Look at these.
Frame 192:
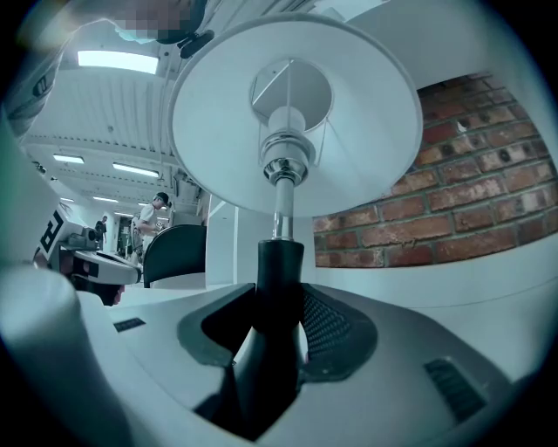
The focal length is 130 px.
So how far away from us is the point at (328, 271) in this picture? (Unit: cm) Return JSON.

{"estimate_cm": 32.2}

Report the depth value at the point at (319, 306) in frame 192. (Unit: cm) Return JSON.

{"estimate_cm": 6.6}

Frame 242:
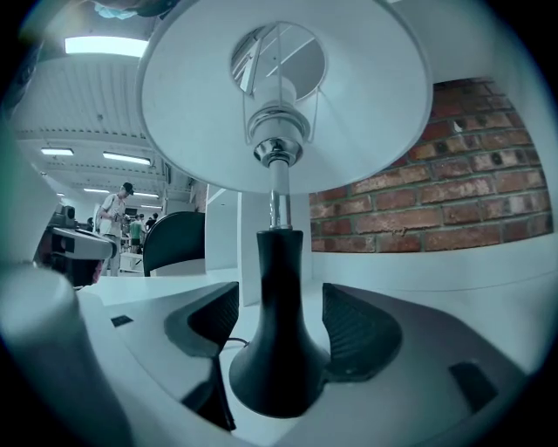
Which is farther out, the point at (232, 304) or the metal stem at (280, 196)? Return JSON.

{"estimate": "metal stem at (280, 196)"}

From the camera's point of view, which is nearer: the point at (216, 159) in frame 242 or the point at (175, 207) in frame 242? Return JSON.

{"estimate": "point at (216, 159) in frame 242"}

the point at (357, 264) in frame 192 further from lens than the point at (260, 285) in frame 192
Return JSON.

{"estimate": true}

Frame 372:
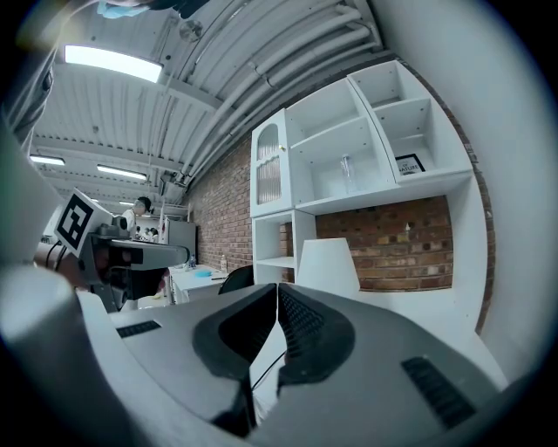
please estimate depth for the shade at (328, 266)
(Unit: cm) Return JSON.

{"estimate_cm": 36.8}

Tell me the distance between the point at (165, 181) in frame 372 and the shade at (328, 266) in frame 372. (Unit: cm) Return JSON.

{"estimate_cm": 399.0}

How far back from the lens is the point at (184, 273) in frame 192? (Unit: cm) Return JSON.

{"estimate_cm": 41.1}

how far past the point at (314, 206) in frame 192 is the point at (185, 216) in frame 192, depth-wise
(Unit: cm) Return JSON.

{"estimate_cm": 186.4}

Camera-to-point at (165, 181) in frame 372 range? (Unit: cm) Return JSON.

{"estimate_cm": 267.4}

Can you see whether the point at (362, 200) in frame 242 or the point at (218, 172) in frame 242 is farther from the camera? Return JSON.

{"estimate": "point at (362, 200) in frame 242"}

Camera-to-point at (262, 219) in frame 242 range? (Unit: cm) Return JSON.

{"estimate_cm": 25.9}

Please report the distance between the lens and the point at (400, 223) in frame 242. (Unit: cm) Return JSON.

{"estimate_cm": 27.0}

